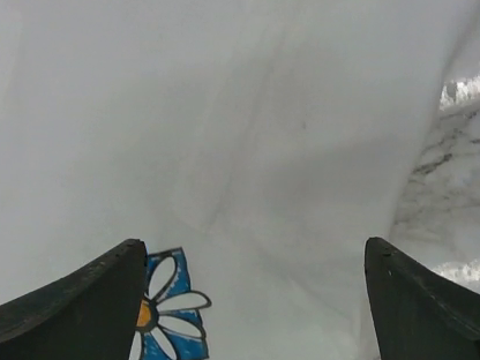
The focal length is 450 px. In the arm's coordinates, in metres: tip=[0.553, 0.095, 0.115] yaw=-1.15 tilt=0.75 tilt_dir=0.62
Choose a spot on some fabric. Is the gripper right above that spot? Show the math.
Fabric: pixel (208, 87)
Where the gripper would land: (290, 204)
Gap right in the picture ≈ -0.041 m
Gap up in the picture ≈ 0.060 m
Picture right, in the arm's axes = (cos(yaw), sin(yaw)) = (cos(-1.15), sin(-1.15)) = (0.408, -0.913)
Picture up, in the arm's axes = (-sin(yaw), cos(yaw)) = (0.913, 0.408)
Move = gap right · picture right + gap up · picture up = -0.041 · (0.408, -0.913) + 0.060 · (0.913, 0.408) = (0.038, 0.062) m
Goal = tip + move = (0.553, 0.095) + (0.038, 0.062) = (0.591, 0.157) m
Distance to move = √(0.038² + 0.062²) = 0.073 m
Lined up (within 0.02 m)? 0.073 ≥ 0.02, so no
